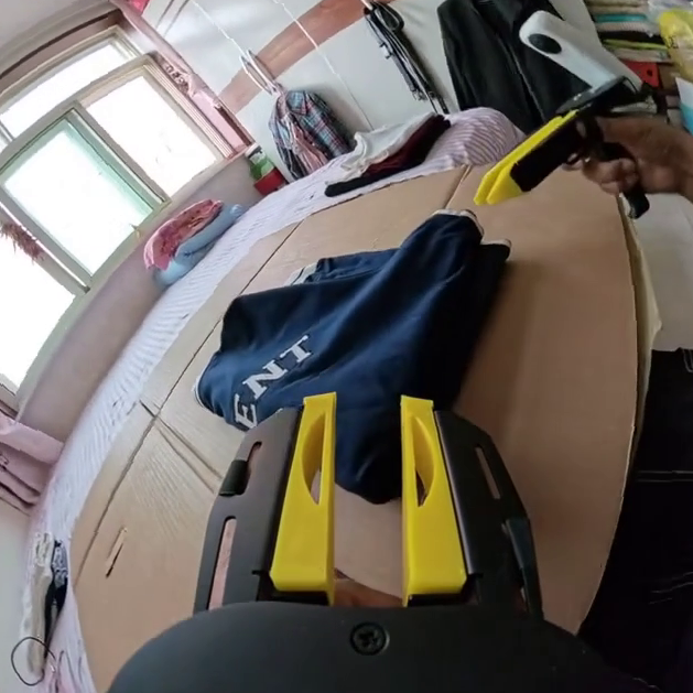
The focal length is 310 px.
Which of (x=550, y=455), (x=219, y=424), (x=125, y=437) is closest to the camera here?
(x=550, y=455)

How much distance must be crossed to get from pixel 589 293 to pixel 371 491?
0.318 metres

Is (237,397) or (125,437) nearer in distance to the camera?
(237,397)

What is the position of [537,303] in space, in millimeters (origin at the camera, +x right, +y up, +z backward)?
(218, 57, -317)

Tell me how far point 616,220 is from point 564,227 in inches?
3.23

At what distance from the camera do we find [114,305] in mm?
2416

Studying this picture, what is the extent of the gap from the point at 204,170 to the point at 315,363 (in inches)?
157.71

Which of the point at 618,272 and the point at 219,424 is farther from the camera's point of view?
the point at 219,424

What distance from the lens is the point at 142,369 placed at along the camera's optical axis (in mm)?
1352

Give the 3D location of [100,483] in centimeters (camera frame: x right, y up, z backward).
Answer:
(-83.4, -41.3, -77.6)

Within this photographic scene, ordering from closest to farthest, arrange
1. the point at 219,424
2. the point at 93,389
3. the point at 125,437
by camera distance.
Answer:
the point at 219,424
the point at 125,437
the point at 93,389

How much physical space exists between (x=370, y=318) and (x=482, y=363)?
0.458 feet

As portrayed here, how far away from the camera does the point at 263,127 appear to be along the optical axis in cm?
273.7

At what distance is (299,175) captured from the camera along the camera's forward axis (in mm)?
2818

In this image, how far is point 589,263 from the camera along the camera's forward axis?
30.7cm

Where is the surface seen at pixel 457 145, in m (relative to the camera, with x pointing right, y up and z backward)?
(0.344, 0.663, -0.867)

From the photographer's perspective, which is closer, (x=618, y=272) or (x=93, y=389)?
(x=618, y=272)

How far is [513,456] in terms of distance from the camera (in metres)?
0.231

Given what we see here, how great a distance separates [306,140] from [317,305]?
8.794 feet

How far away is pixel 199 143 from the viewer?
3.178 metres

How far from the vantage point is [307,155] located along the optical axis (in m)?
2.541

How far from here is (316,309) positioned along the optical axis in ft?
1.507

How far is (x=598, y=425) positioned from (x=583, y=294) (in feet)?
0.531
